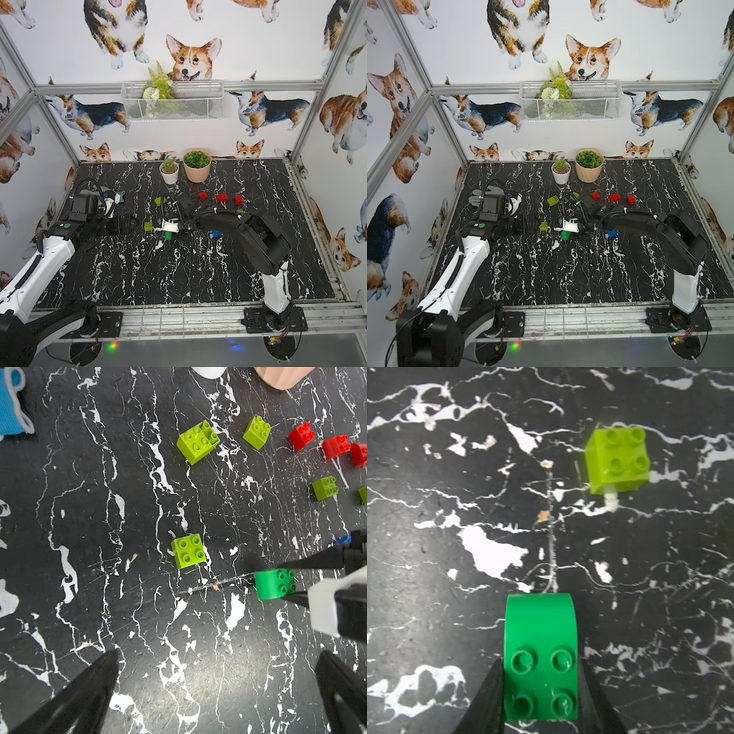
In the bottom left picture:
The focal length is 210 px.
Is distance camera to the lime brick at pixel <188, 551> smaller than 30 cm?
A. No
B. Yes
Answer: B
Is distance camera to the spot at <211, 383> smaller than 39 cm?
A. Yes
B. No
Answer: A
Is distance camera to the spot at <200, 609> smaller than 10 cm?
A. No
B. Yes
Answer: A
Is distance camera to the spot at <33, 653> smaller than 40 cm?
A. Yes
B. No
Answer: A
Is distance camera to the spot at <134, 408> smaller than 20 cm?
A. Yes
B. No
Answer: B
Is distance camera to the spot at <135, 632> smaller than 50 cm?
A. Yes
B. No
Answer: A
